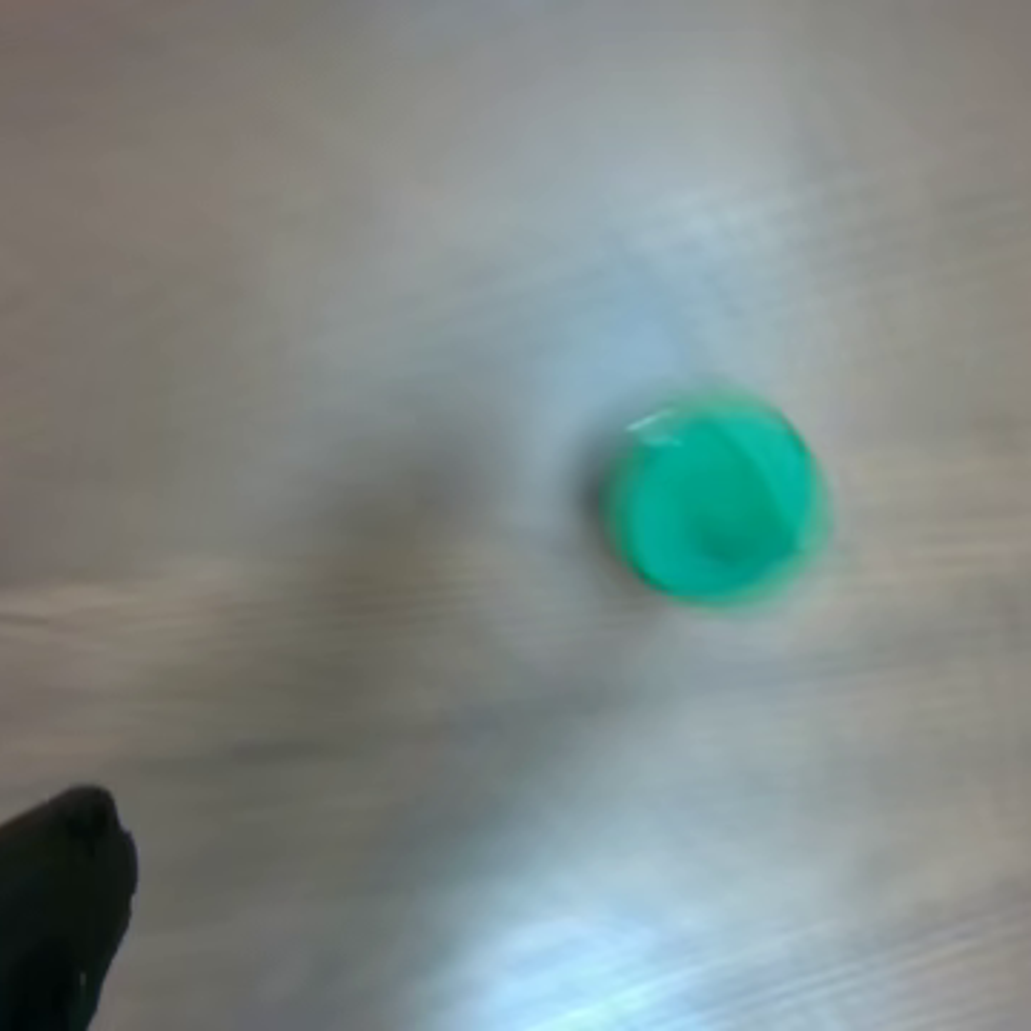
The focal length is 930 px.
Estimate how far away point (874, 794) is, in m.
0.39
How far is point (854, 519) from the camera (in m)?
0.39
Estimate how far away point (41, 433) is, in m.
0.36
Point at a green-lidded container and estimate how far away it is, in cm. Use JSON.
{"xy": [717, 491], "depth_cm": 29.7}
